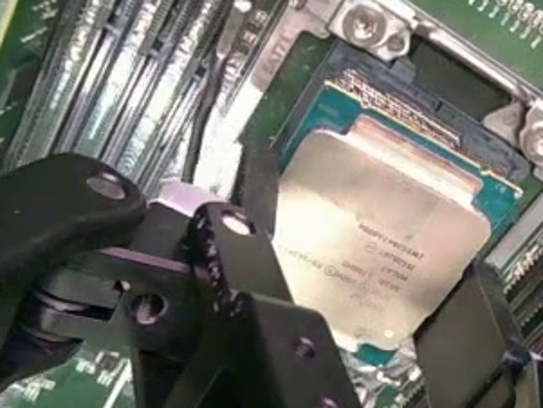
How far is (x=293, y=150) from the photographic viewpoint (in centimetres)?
13.7

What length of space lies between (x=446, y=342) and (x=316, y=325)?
60 millimetres

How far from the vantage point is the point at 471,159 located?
142 mm

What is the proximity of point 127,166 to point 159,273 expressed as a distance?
71 millimetres

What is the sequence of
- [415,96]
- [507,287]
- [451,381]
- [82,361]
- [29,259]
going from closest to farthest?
[29,259] → [451,381] → [415,96] → [507,287] → [82,361]

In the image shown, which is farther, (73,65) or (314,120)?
(73,65)

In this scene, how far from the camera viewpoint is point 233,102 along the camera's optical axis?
0.531 ft

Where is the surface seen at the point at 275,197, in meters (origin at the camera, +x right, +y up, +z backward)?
(0.001, 0.001, -0.130)

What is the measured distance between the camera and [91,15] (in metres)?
0.156

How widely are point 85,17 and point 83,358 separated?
0.308 ft

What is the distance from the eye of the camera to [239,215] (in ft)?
0.382

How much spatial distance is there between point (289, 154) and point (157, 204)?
0.030m

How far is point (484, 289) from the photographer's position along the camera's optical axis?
0.138 metres

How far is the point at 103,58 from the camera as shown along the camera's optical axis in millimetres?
160

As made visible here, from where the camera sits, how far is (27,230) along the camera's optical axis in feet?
0.295

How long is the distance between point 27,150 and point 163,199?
0.206 feet

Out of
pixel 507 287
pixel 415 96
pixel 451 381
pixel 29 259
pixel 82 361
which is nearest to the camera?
pixel 29 259

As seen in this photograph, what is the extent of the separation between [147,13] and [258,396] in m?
0.102

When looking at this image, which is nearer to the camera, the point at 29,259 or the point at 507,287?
the point at 29,259

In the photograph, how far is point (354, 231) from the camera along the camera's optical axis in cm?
14.1

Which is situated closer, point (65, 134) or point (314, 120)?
point (314, 120)

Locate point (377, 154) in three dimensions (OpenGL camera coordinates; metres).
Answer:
(0.020, 0.009, -0.135)

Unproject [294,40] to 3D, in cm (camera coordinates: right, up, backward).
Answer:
(0.5, 3.4, -15.5)
